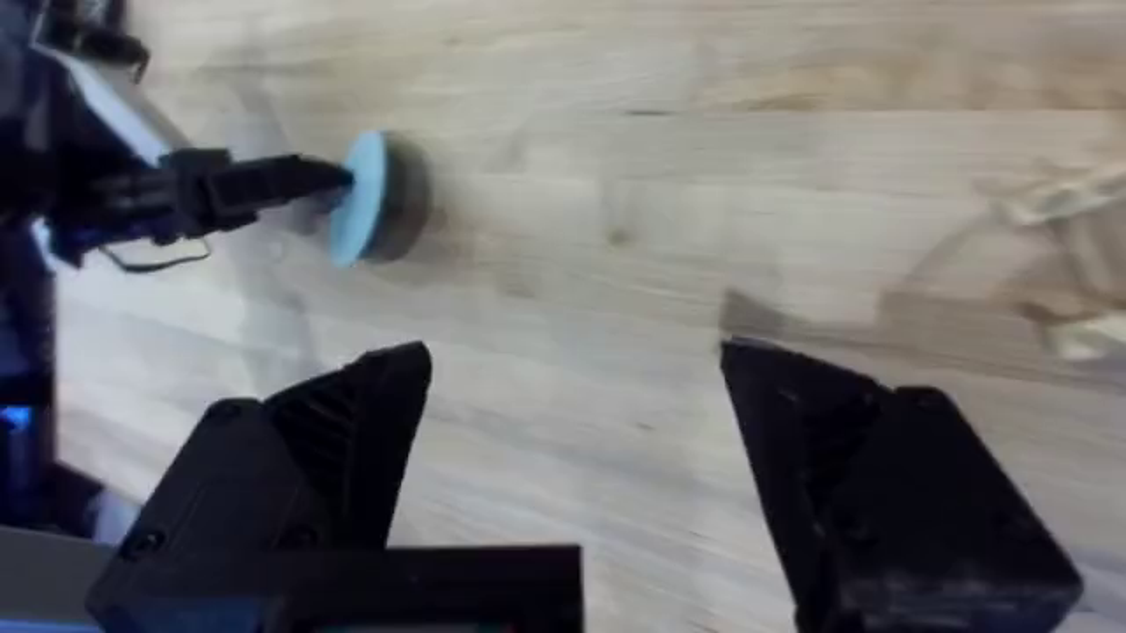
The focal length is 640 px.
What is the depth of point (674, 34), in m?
0.412
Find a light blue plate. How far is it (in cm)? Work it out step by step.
Location: (354, 220)
Opposite edges: (343, 265), (376, 132)
Apparent size = sqrt((376 - 343)^2 + (265 - 132)^2) = 137 px
Actual size: about 11.1 cm
Distance from the camera = focal length * actual size / apparent size = 640 * 11.1 / 137 = 51.9 cm
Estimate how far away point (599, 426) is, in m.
0.455
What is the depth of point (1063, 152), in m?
0.319
